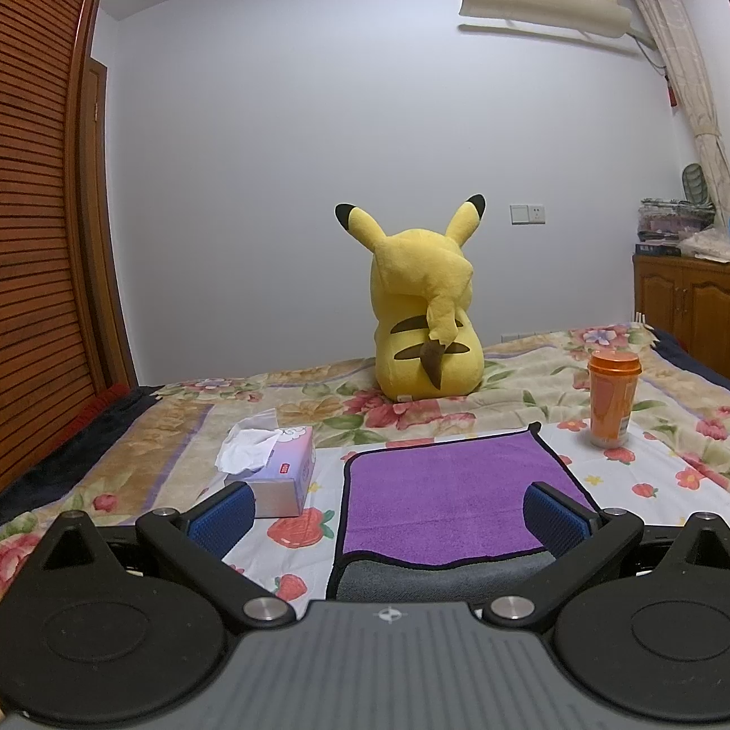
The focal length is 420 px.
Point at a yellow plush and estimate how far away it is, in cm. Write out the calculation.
Location: (422, 332)
Edge pixels: (411, 229), (422, 399)
Span in pixels = √((422 - 411)² + (399 - 229)²) = 170 px
Actual span ≈ 36.6 cm
Depth = focal length × actual span / span in pixels = 420 × 36.6 / 170 = 90.4 cm
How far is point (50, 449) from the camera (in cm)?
62.3
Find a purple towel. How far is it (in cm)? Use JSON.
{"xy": [445, 494], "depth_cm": 50.6}
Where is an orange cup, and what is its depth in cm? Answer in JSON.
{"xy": [613, 399], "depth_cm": 54.4}
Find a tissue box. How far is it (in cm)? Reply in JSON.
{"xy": [276, 472], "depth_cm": 48.6}
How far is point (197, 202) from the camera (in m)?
1.64
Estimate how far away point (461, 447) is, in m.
0.63
